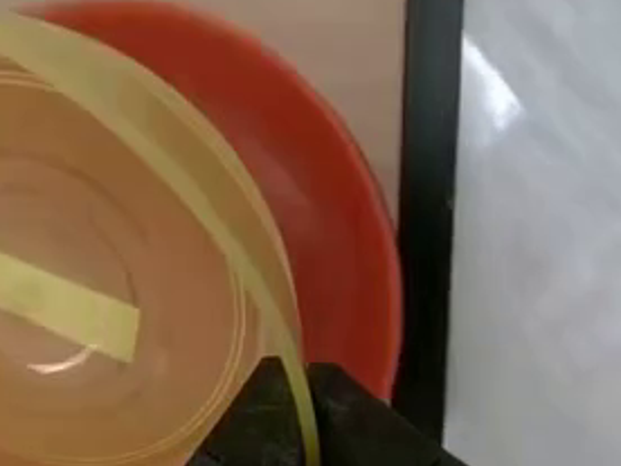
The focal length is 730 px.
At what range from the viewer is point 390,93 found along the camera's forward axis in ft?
0.618

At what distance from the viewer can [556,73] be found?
1.078 feet

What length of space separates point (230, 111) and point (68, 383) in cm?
7.0

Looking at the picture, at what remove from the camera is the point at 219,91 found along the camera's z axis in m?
0.165

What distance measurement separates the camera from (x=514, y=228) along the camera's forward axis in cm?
33.4

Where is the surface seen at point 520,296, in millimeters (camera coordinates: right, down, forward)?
(92, 28, 335)

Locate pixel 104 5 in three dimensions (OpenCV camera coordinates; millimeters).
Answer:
(-47, -51, 163)

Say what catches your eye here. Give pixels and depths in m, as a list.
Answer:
- red bowl (336, 242): 0.163 m

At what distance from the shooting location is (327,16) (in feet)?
0.623

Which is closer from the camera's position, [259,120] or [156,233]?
[156,233]

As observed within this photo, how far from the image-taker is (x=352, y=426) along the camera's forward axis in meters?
0.081

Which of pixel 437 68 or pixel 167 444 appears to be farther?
pixel 437 68

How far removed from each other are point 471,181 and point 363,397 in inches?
10.08

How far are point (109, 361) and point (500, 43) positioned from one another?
251 millimetres

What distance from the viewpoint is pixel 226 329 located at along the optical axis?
0.132m

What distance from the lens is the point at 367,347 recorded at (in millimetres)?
157

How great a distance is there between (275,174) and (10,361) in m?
0.070

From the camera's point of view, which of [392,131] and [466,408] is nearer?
[392,131]
